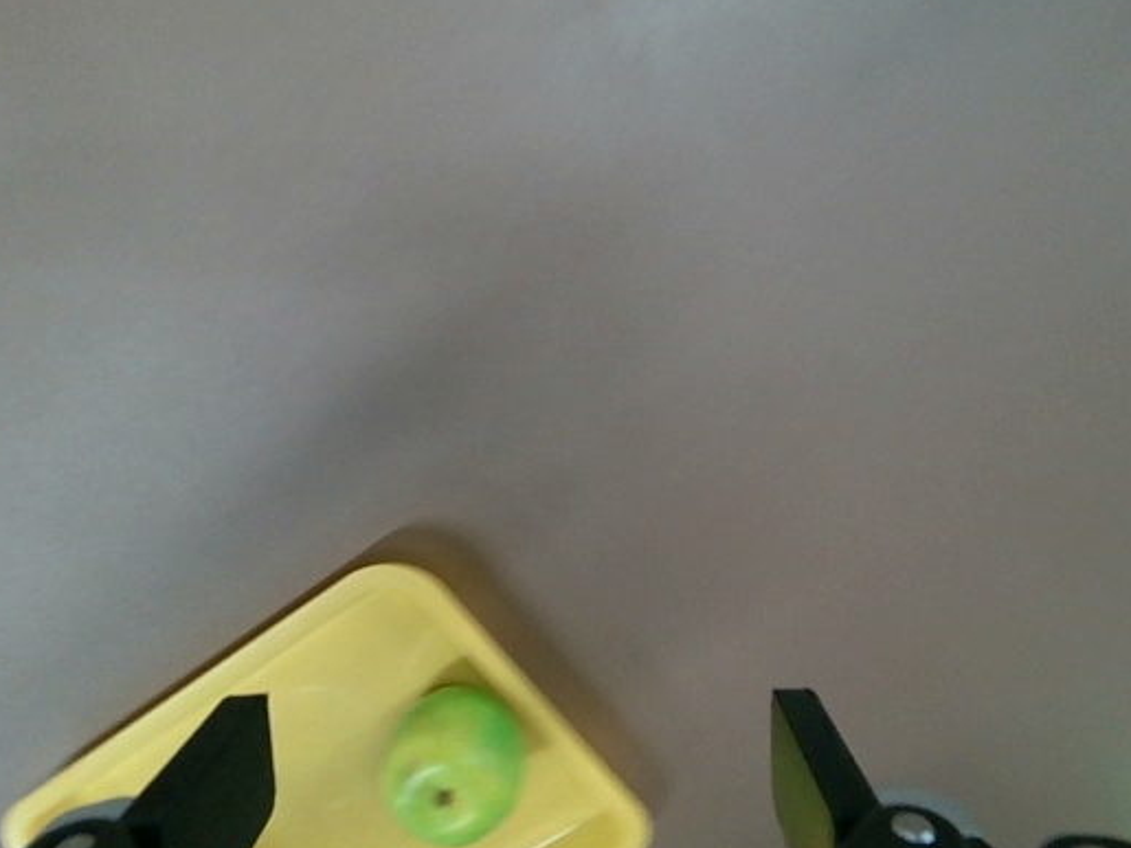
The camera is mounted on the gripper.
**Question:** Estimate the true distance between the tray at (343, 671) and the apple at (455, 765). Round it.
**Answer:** 0.10 m.

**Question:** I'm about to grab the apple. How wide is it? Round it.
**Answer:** 0.09 m.

